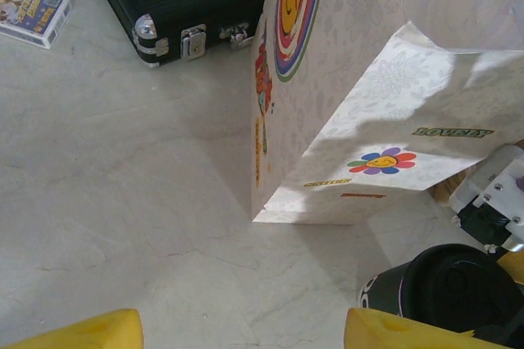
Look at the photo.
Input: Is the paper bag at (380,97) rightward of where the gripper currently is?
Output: yep
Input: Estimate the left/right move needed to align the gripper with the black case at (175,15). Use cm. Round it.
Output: Estimate: 6cm to the left.
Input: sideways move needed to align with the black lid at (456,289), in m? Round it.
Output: Just about 0.15m to the right.
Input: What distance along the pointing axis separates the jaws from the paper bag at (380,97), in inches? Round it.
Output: Approx. 3in.
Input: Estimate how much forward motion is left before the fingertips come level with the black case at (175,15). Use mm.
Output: 308mm or so.
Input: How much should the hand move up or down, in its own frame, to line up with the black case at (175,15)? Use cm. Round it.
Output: It's 7cm up.
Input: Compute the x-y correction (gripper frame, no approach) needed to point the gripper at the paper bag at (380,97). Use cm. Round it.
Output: Go 6cm to the right and 4cm up.
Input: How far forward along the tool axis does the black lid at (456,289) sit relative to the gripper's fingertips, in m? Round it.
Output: Roughly 0.12m.
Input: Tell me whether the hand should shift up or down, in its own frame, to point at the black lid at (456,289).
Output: It's down in the gripper's frame.
